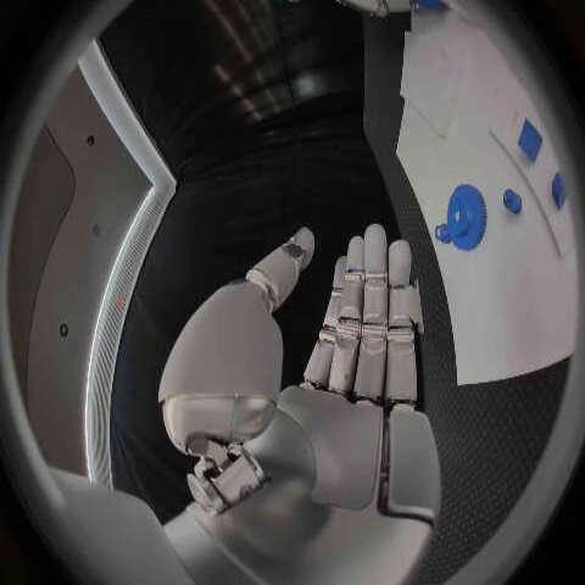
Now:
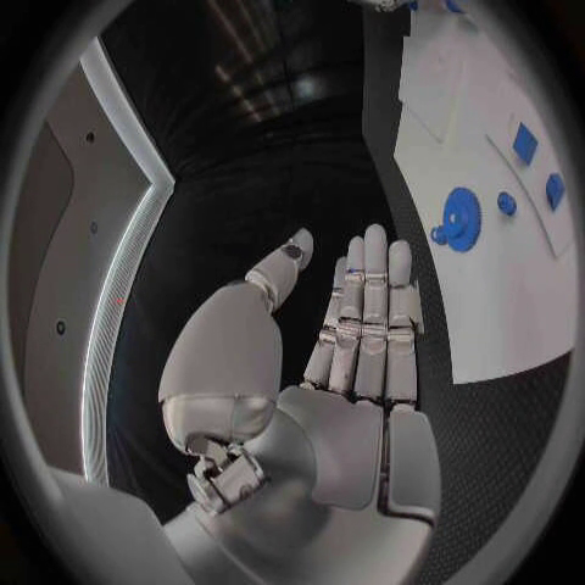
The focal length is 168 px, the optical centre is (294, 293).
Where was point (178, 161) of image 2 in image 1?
[179, 162]
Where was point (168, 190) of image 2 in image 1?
[170, 191]
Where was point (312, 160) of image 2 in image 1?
[313, 158]
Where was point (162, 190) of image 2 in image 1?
[164, 191]
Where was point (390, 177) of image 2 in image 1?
[392, 174]
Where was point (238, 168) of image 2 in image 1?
[239, 168]
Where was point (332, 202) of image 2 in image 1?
[333, 201]
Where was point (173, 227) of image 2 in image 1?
[175, 227]
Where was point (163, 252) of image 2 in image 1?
[165, 253]
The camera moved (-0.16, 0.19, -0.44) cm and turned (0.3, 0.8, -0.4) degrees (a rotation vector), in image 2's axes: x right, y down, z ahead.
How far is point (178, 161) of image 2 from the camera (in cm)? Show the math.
In image 1: (179, 162)
Lens distortion: too large to triangulate
Estimated depth: about 117.6 cm
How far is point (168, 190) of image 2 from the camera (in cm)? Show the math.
In image 1: (170, 191)
Lens distortion: too large to triangulate
Estimated depth: about 124.4 cm
